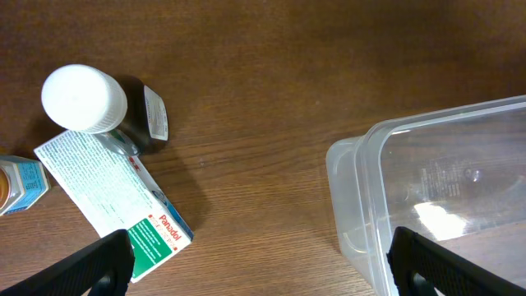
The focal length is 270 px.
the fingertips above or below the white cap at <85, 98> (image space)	below
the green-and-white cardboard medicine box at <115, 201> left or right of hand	left
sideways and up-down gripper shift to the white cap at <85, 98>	left 7.9 centimetres; up 4.1 centimetres
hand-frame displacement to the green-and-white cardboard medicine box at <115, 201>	left 10.7 centimetres; down 4.7 centimetres; forward 8.5 centimetres
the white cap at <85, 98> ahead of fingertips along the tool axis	4.5 centimetres
